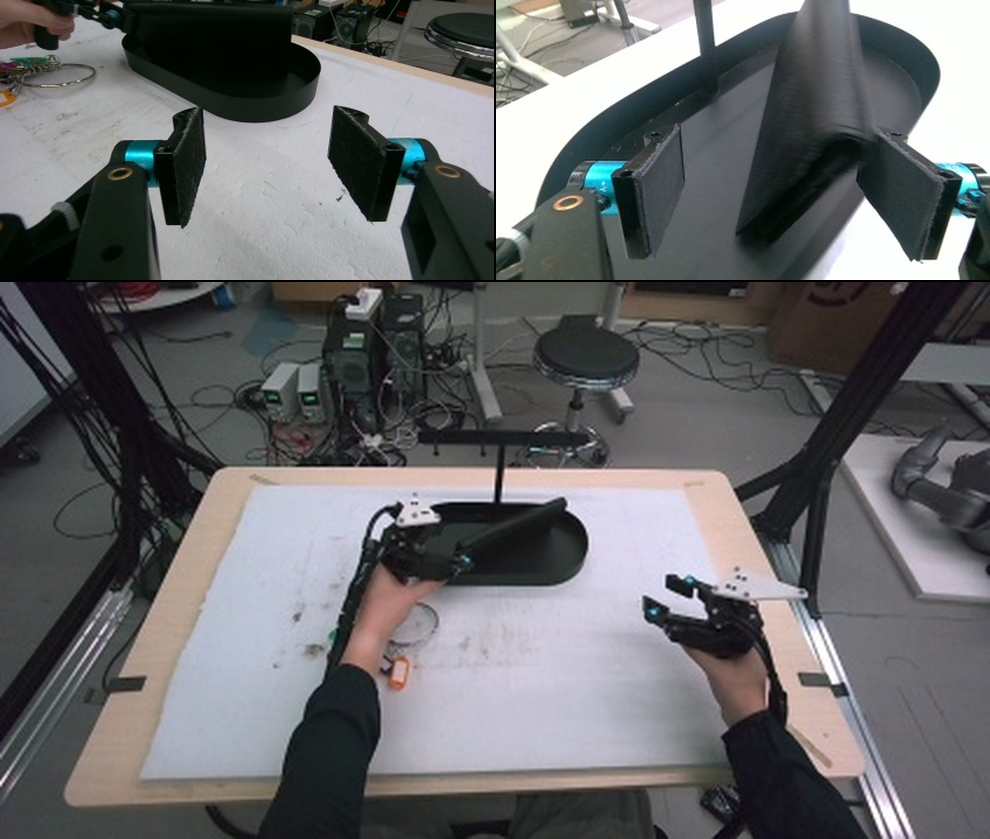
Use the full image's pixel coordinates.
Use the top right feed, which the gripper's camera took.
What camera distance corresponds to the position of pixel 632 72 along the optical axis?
0.28 metres

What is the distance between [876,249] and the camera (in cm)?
14.3

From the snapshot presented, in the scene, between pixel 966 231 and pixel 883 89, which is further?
pixel 883 89

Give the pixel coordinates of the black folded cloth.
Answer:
[814,109]

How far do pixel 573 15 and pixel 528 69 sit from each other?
1.916 ft

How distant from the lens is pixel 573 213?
0.205 ft

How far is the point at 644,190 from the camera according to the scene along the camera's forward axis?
0.07m

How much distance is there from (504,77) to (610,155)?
158.8 centimetres

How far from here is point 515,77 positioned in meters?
1.32

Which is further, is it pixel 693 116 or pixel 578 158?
pixel 693 116

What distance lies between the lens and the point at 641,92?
0.19 meters

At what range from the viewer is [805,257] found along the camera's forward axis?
141 mm

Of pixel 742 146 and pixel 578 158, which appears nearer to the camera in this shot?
pixel 578 158

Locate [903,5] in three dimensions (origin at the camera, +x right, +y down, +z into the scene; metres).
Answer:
(0.198, -0.166, 0.334)

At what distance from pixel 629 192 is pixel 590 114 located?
0.19 metres

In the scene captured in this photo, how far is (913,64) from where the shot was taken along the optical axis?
0.23 m

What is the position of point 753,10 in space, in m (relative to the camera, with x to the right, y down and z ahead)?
(0.013, -0.160, 0.339)

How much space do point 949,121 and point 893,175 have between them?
0.524 feet
